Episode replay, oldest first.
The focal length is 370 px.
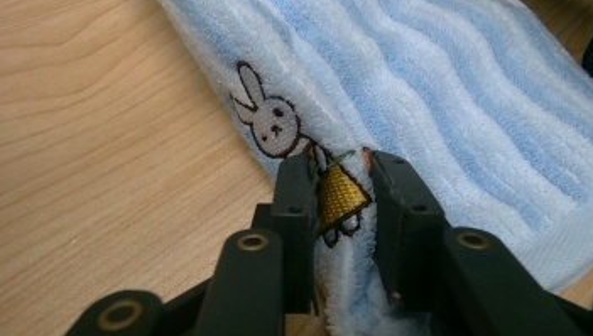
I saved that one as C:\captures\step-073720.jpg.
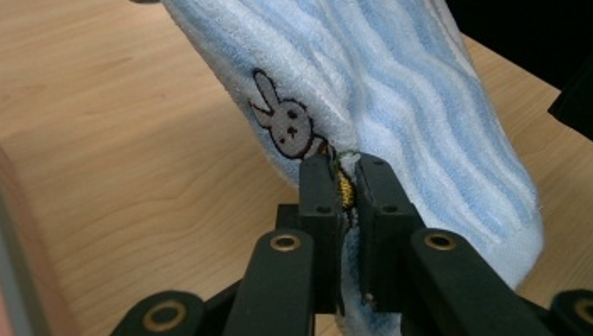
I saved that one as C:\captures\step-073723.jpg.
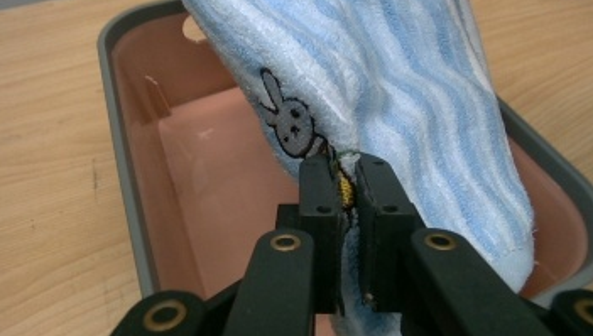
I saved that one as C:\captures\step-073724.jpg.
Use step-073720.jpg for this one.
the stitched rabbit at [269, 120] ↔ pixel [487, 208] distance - 6 cm
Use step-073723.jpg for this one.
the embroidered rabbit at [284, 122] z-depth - 12 cm
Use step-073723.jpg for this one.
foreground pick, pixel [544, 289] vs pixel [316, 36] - Pixel [316, 36]
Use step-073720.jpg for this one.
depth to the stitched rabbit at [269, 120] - 10 cm
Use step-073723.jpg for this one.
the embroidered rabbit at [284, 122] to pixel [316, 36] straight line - 3 cm
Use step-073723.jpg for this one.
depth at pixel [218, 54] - 12 cm
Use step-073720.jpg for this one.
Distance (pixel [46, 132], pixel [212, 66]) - 6 cm
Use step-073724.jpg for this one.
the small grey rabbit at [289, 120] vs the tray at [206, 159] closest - The small grey rabbit
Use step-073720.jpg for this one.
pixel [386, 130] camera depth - 11 cm
